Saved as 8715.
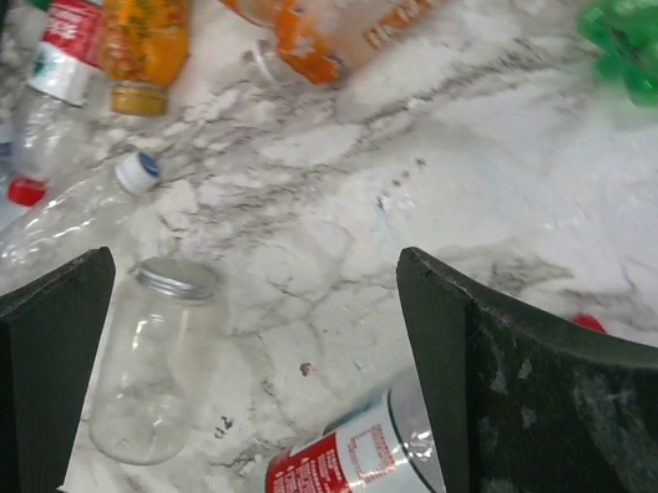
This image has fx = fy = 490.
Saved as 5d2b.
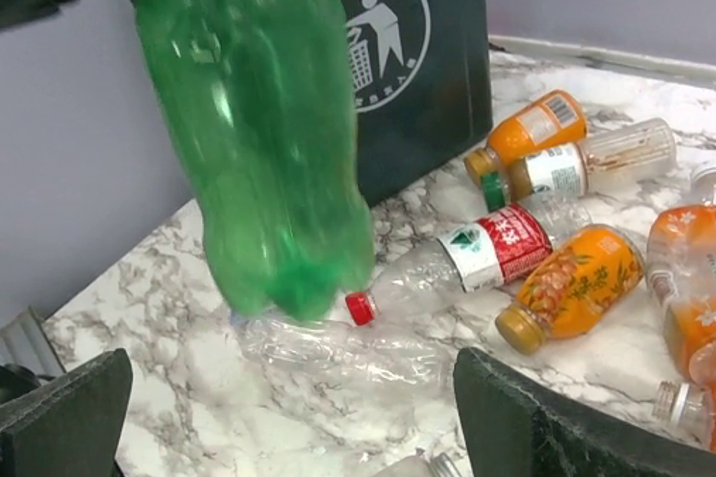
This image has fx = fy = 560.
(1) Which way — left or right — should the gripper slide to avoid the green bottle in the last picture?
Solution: right
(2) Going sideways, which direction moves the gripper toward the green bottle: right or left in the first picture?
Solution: right
